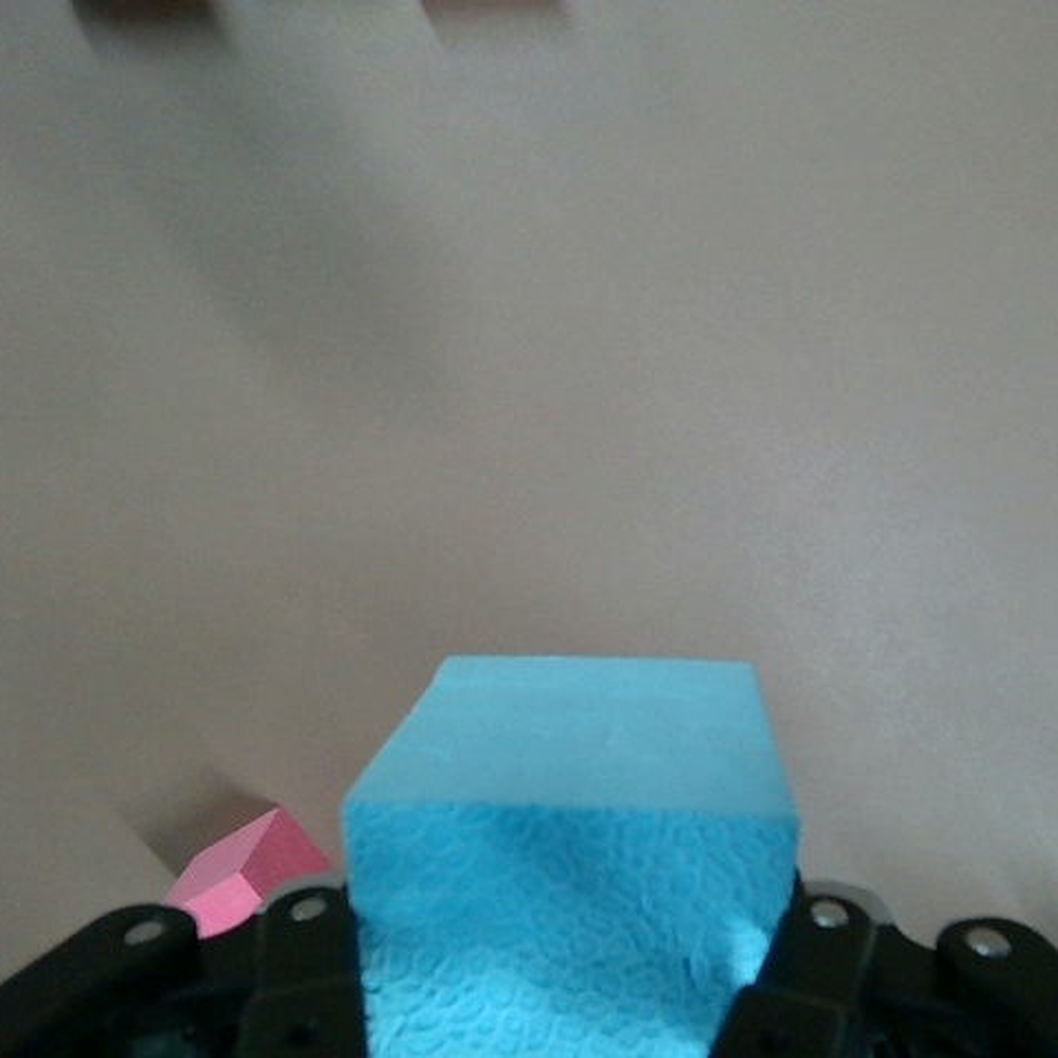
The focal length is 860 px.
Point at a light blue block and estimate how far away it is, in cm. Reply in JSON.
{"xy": [571, 836], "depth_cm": 10.5}
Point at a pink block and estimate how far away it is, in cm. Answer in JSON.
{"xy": [232, 876], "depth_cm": 41.5}
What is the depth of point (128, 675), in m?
0.446
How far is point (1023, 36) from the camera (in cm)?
39.7
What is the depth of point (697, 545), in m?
0.451
